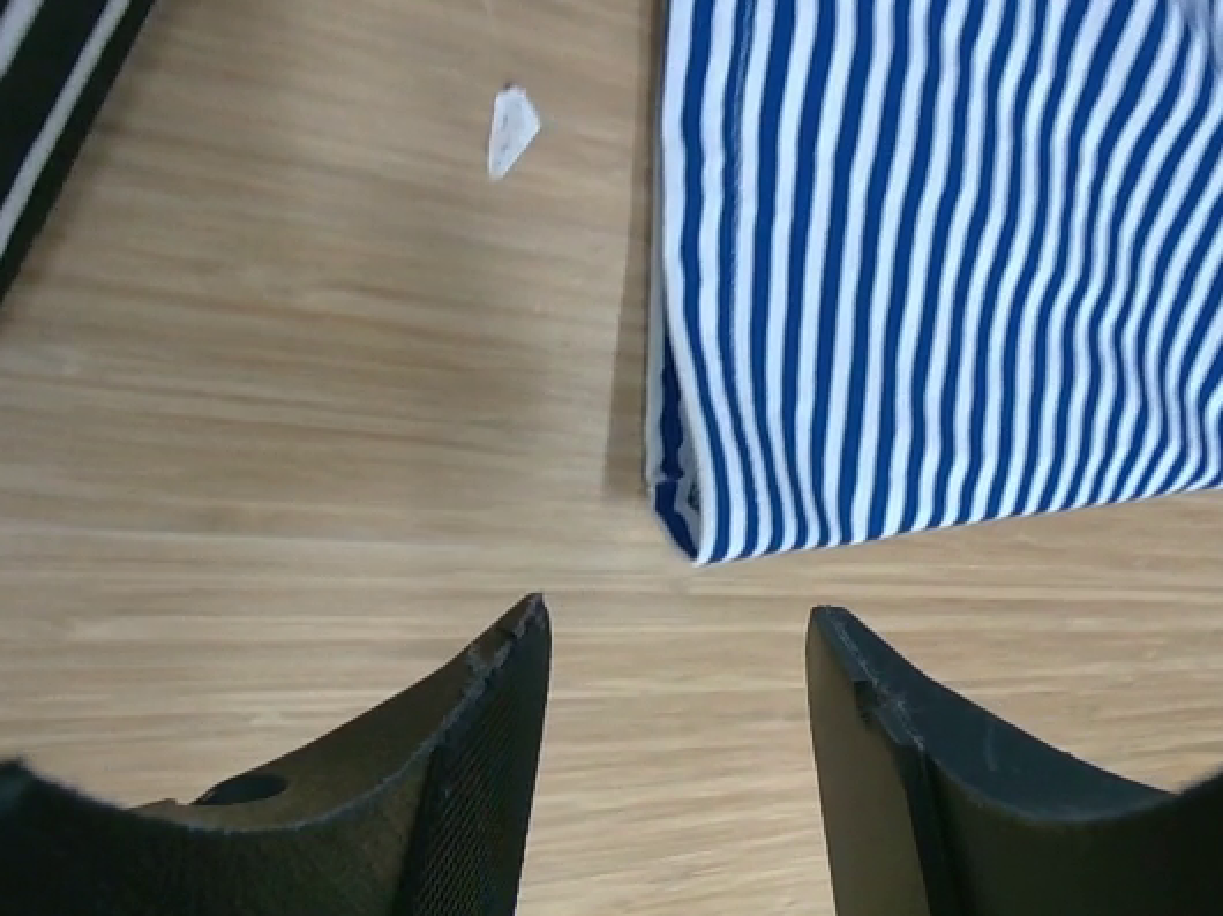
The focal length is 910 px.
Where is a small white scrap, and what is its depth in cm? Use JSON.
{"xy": [511, 128], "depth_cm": 16.9}
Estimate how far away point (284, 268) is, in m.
0.161
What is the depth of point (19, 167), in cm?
12.6
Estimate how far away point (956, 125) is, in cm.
20.8
